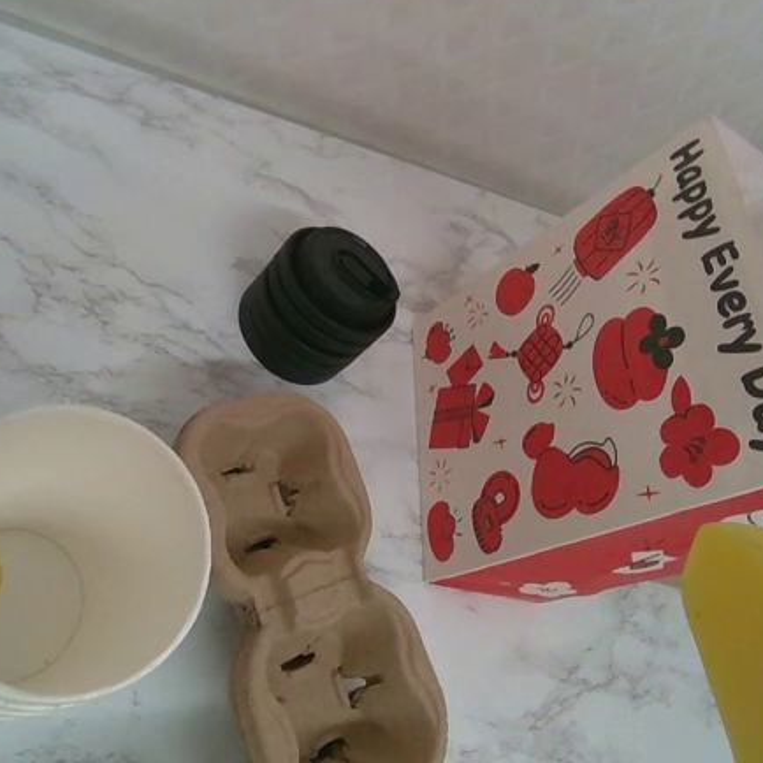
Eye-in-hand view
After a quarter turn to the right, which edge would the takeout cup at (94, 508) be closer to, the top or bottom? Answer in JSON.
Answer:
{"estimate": "top"}
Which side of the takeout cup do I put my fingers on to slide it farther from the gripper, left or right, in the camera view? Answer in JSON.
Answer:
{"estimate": "right"}
